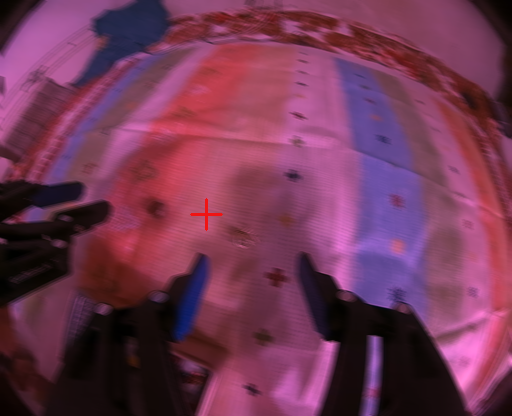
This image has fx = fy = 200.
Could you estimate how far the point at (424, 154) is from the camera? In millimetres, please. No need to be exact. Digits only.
248
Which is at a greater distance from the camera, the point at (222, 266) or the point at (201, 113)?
point at (201, 113)
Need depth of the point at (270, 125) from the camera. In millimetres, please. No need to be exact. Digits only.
262
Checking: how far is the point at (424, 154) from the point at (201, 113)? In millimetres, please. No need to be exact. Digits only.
385
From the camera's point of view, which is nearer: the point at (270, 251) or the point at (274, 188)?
point at (270, 251)
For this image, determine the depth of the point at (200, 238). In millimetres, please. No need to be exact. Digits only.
198
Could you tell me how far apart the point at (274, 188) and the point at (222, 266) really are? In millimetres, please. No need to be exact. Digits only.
100
